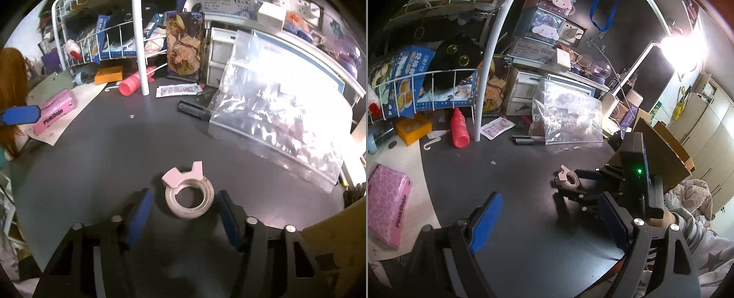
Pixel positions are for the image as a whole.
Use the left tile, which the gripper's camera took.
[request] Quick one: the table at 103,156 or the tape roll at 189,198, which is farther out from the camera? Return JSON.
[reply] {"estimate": "table"}
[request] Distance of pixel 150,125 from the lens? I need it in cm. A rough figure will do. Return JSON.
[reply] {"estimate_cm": 19}
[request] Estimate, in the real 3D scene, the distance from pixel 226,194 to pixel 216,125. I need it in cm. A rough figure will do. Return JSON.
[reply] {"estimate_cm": 9}
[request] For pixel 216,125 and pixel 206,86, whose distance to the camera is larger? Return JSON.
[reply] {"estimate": "pixel 206,86"}
